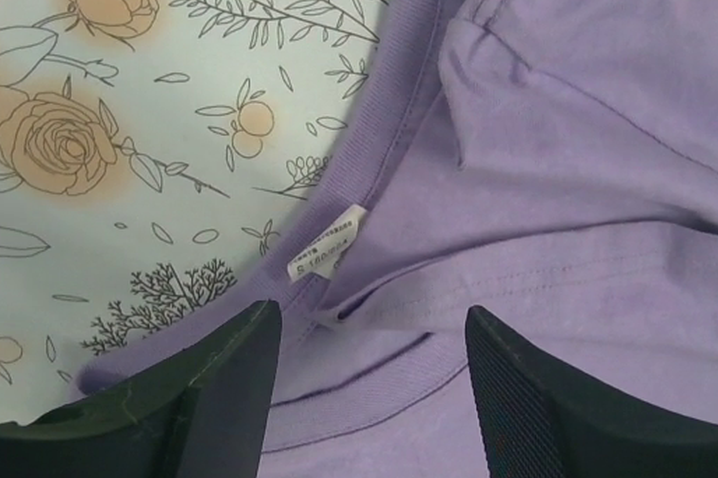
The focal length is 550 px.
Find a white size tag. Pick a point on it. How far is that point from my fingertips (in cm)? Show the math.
Where the fingertips would meet: at (368, 316), depth: about 14.9 cm
White size tag: at (320, 259), depth: about 16.1 cm
Ahead = object depth - fingertip depth = 16.1 - 14.9 = 1.2 cm
Right of the fingertips: about -1.4 cm
Down from the fingertips: about -1.5 cm
Straight-line distance = sqrt(ahead^2 + right^2 + down^2) = sqrt(1.2^2 + (-1.4)^2 + (-1.5)^2) = 2.4 cm
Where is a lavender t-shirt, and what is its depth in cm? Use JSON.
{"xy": [581, 153], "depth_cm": 15.9}
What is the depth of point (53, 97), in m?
0.140
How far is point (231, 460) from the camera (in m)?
0.102
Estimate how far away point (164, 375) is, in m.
0.091
